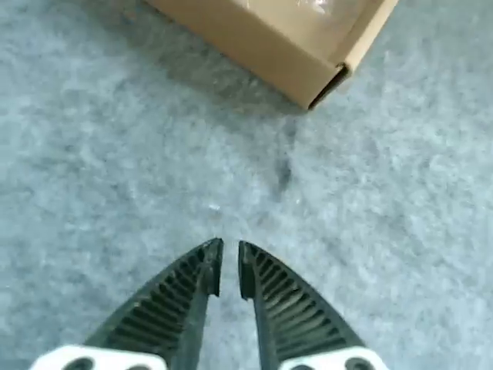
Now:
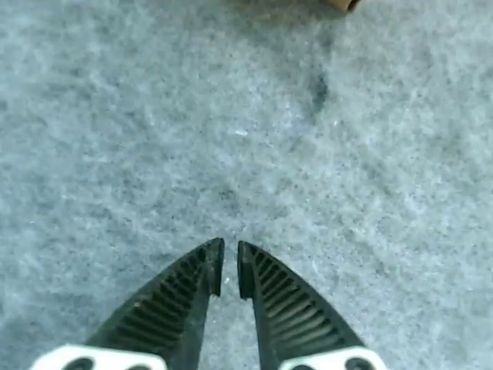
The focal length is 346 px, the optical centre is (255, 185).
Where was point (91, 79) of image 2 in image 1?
[81, 155]
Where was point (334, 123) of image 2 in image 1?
[297, 201]
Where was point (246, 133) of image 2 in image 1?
[219, 207]
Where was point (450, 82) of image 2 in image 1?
[393, 170]
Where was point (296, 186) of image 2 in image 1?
hidden
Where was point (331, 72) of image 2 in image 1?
[294, 158]
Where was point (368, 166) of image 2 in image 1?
[326, 240]
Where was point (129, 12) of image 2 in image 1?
[121, 100]
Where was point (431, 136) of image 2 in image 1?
[380, 214]
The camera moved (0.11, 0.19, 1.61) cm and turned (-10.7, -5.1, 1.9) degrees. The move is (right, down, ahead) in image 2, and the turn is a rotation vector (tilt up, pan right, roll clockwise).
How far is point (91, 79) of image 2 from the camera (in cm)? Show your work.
Same point in image 1: (81, 155)
Lens distortion: small
With the camera's turn undone = (81, 155) rotated by (10.7, 5.1, -1.9) degrees = (111, 96)
Shift in x = 111 - 91 = 20 px
Pixels from centre = 111 - 255 = -144 px
Depth = (focal length * move right - pixels from centre * move ahead) / shift = (346 * 0.11 - (-144) * 1.61) / 20 = (38.06 - (-231.84)) / 20 = 269.9 / 20 = 13.5 cm
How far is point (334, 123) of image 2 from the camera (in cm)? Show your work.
Same point in image 1: (297, 201)
Lens distortion: small
With the camera's turn undone = (297, 201) rotated by (10.7, 5.1, -1.9) degrees = (329, 134)
Shift in y = 134 - 123 = 11 px
Pixels from centre = 134 - 185 = -51 px
Depth = (focal length * move down - pixels from centre * move ahead) / shift = (346 * 0.19 - (-51) * 1.61) / 11 = (65.74 - (-82.11)) / 11 = 147.85 / 11 = 13.4 cm
